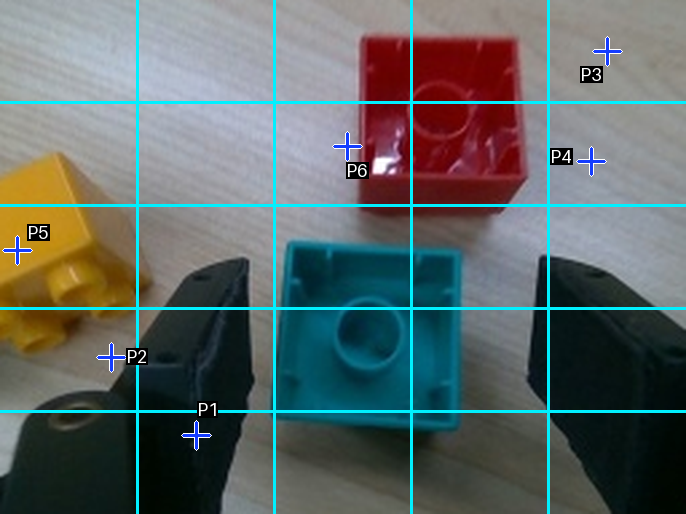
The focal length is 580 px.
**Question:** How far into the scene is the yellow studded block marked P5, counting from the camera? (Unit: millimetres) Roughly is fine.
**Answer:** 96 millimetres

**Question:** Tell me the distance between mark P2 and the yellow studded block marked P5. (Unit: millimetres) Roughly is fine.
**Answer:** 35 millimetres

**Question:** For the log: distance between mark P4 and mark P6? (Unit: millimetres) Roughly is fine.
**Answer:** 56 millimetres

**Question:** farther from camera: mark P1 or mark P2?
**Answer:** Mark P2

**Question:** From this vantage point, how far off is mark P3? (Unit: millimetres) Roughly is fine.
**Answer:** 141 millimetres

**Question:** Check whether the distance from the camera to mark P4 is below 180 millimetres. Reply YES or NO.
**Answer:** YES

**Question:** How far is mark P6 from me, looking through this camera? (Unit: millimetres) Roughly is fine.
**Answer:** 135 millimetres

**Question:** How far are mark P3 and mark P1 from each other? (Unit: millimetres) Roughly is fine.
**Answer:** 131 millimetres

